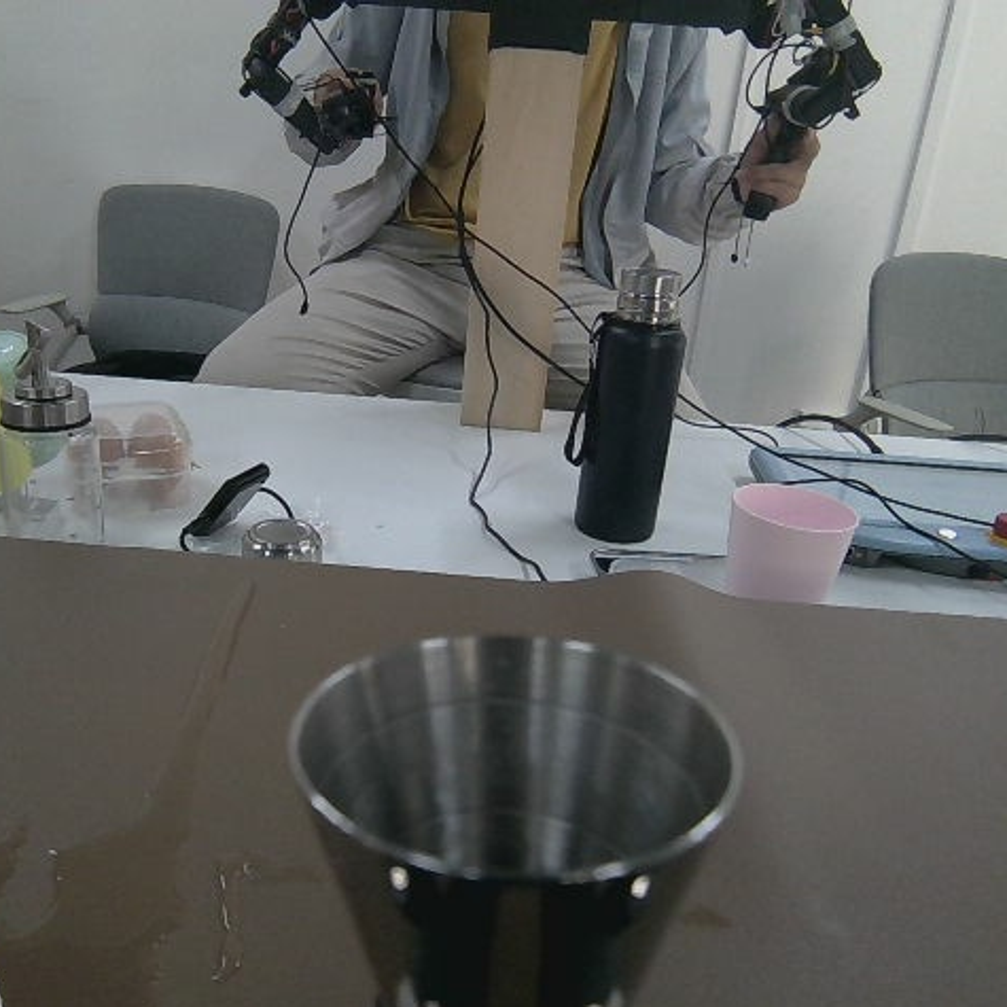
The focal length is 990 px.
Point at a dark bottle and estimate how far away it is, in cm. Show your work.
Position in the image: (641, 344)
Endpoints: (588, 397), (674, 411)
Apparent span = √((674 - 588)² + (411 - 397)²) = 87 px
True span ≈ 7.1 cm
Distance = focal length · true span / apparent span = 990 · 7.1 / 87 = 80.8 cm
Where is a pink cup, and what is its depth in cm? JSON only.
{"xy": [787, 531], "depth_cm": 58.7}
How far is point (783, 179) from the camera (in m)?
1.242
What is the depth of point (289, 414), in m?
1.136
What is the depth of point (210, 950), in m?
0.298
